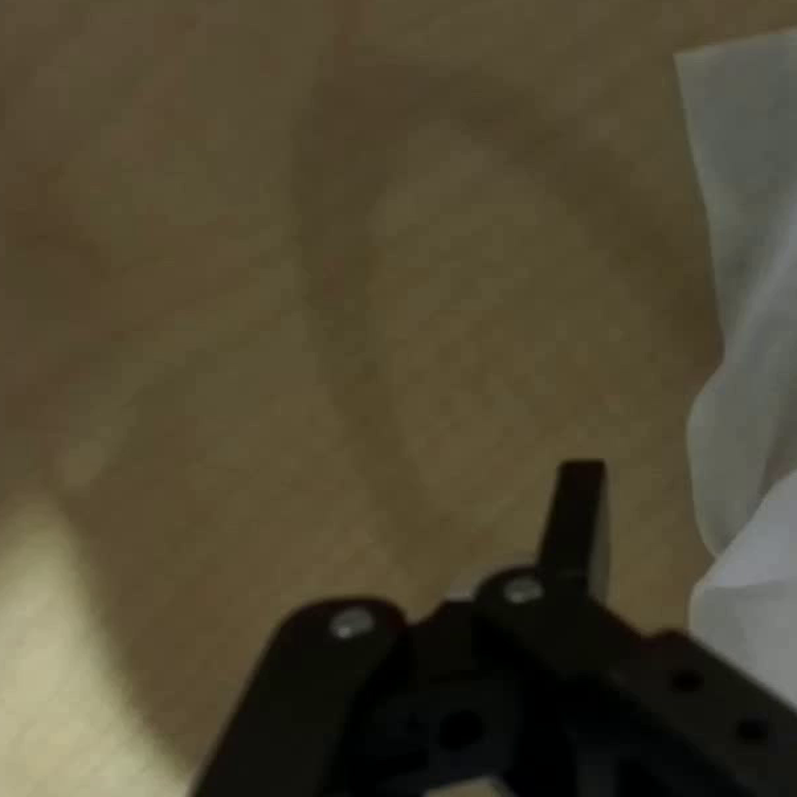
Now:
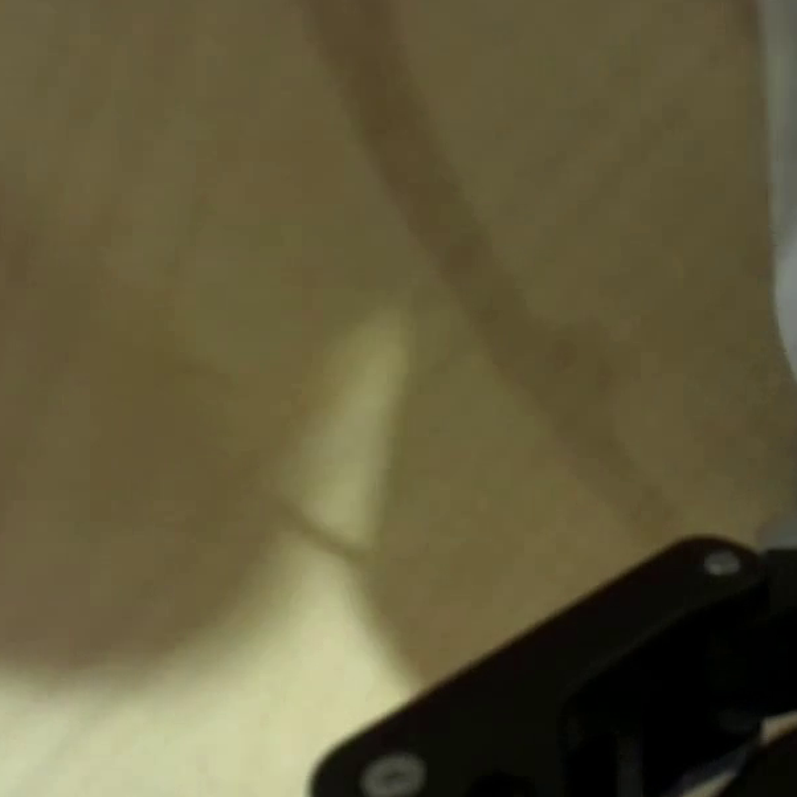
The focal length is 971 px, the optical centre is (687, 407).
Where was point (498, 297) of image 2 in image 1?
[405, 236]
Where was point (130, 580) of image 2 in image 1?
out of view
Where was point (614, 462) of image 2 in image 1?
[480, 412]
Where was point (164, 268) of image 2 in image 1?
[63, 142]
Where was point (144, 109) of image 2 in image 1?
out of view
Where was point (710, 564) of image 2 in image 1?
on the gripper
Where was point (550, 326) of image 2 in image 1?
[448, 272]
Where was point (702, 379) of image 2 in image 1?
[578, 345]
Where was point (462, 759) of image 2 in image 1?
on the gripper
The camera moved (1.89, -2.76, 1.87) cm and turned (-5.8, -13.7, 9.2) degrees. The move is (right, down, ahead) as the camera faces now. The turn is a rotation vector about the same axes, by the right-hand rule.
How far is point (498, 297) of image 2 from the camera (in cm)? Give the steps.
Same point in image 1: (405, 236)
Lens distortion: small
Corrected for the turn = (405, 236) rotated by (5.8, 13.7, -9.2) degrees = (610, 170)
Shift in y = 170 - 297 = -127 px
Pixels from centre = 170 - 407 = -237 px
Depth = (focal length × move down - pixels from centre × move ahead) / shift = (971 × (-2.76) - (-237) × 1.87) / (-127) = (-2679.96 - (-443.19)) / (-127) = -2236.77 / (-127) = 17.6 cm
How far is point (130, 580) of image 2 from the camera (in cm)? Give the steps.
Same point in image 1: out of view, so can't triangulate
Depth by eye ≈ 22.3 cm
